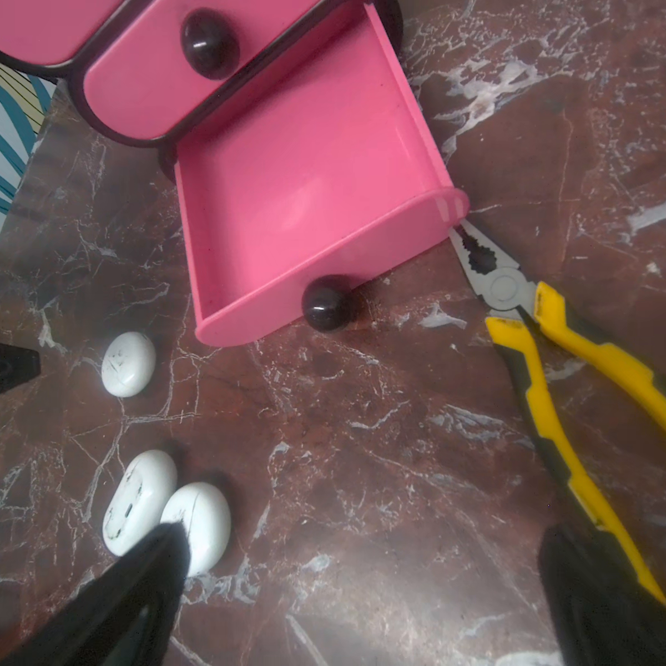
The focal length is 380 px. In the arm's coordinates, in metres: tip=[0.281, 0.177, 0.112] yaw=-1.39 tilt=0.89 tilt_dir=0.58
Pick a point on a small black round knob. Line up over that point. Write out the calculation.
Small black round knob: at (208, 38)
Going straight down, the gripper lands at: (452, 507)
Offset right in the image ≈ -0.090 m
Offset up in the image ≈ 0.218 m
Image right, in the arm's axes = (cos(yaw), sin(yaw)) = (cos(-1.39), sin(-1.39)) = (0.180, -0.984)
Image up, in the arm's axes = (-sin(yaw), cos(yaw)) = (0.984, 0.180)
Move = offset right × image right + offset up × image up = -0.090 × (0.180, -0.984) + 0.218 × (0.984, 0.180) = (0.198, 0.128) m
New position = tip + move = (0.281, 0.177) + (0.198, 0.128) = (0.479, 0.305) m
Length of the move = √(0.198² + 0.128²) = 0.236 m
Already lined up (within 0.02 m)? 0.236 ≥ 0.02, so no
